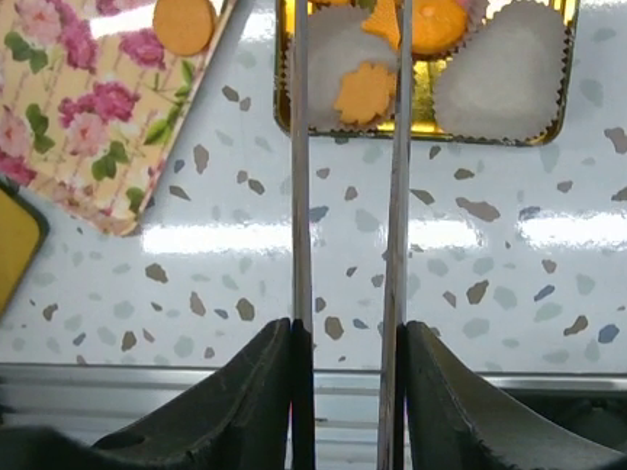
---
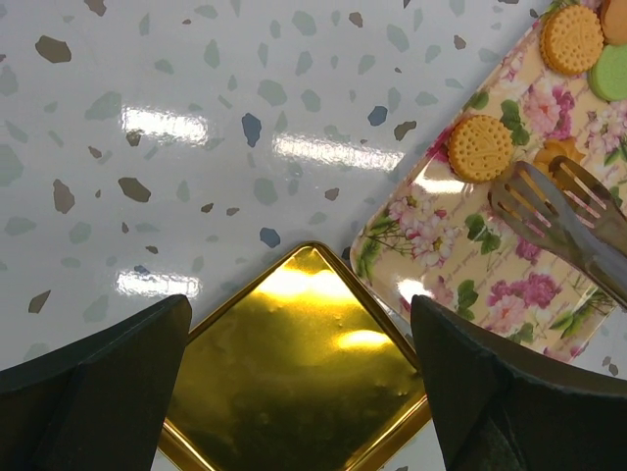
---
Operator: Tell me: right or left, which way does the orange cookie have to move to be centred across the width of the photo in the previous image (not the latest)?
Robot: right
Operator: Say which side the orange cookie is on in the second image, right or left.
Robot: right
